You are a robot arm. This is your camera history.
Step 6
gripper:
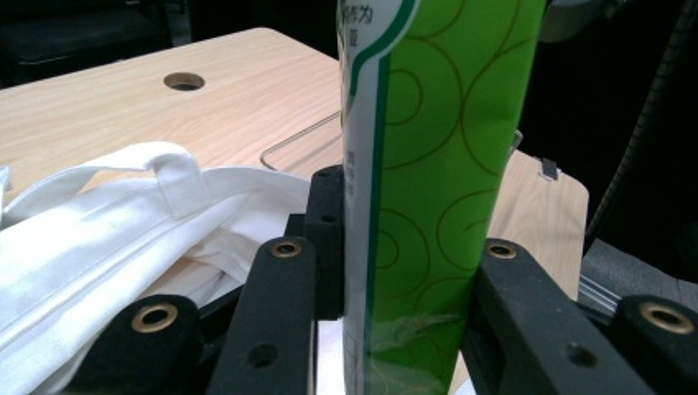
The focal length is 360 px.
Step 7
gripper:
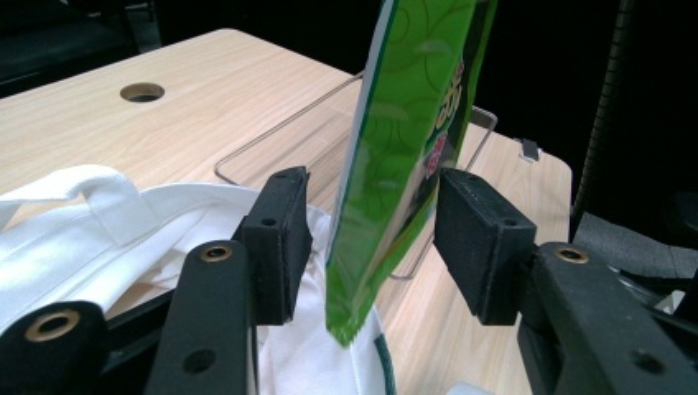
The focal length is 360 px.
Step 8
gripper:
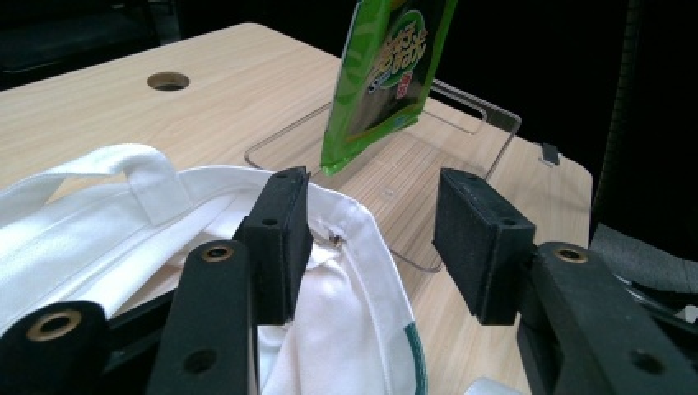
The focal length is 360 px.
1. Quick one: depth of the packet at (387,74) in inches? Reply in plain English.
That's 9.1 inches.
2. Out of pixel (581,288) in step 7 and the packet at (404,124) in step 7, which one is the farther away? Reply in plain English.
I'd go with the packet at (404,124) in step 7.
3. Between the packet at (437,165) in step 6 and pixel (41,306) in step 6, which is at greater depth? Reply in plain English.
The more distant is pixel (41,306) in step 6.
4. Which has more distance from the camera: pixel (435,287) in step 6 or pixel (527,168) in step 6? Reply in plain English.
Probably pixel (527,168) in step 6.
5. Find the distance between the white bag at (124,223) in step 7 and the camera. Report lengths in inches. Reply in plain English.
I'd say 7.5 inches.
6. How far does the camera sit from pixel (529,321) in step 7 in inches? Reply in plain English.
About 3.0 inches from the camera.
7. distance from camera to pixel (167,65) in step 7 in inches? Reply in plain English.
Roughly 19.5 inches from the viewpoint.
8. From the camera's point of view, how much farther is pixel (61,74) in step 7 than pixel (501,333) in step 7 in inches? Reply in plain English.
It's 22.7 inches deeper.
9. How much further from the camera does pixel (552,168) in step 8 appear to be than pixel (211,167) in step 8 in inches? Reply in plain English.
by 10.5 inches
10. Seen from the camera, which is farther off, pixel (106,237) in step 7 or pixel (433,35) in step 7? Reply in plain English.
I'd go with pixel (106,237) in step 7.
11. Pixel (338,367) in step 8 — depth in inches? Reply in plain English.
Its depth is about 8.0 inches.
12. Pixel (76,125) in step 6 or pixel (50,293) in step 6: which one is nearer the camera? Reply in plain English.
pixel (50,293) in step 6
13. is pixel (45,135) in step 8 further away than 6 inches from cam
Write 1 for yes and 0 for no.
1
